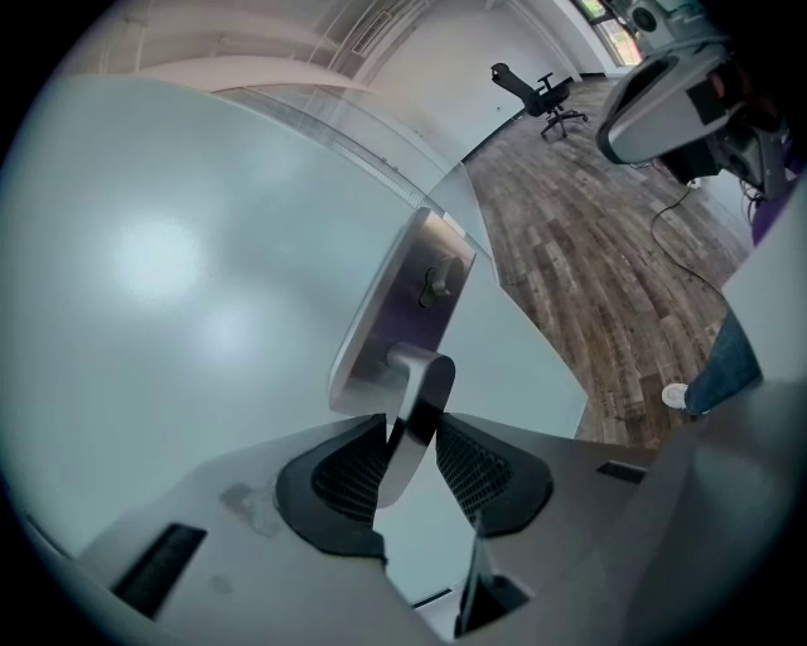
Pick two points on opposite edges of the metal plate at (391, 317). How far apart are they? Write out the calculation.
Actual size ~ 5.9 cm
Edges: (364, 301), (440, 339)
Size in the image = sqrt((440 - 364)**2 + (339 - 301)**2) = 85 px
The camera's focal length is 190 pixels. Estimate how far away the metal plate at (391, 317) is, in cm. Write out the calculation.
Depth = focal length * actual size / size in the image = 190 * 5.9 / 85 = 13.2 cm
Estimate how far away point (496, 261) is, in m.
1.51
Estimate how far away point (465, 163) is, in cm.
314.6
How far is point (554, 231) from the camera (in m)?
1.14
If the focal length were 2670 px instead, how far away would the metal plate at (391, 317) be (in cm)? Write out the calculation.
Depth = focal length * actual size / size in the image = 2670 * 5.9 / 85 = 185.3 cm
